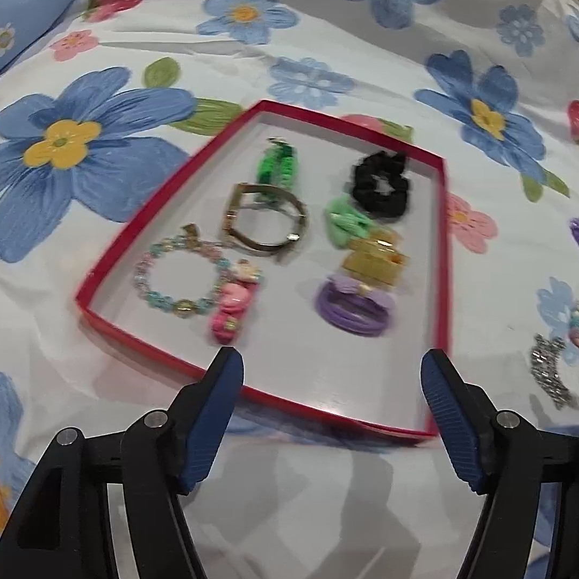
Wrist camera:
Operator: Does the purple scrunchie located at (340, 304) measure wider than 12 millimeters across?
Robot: Yes.
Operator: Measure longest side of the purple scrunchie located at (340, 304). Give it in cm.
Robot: 5.0 centimeters.
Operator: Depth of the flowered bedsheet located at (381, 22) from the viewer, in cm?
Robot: 41.2 centimeters.
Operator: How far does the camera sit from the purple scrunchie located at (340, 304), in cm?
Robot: 21.3 centimeters.
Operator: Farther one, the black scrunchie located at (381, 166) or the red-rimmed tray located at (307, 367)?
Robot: The black scrunchie.
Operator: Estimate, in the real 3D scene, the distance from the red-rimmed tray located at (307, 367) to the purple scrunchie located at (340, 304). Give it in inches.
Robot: 1.8 inches.
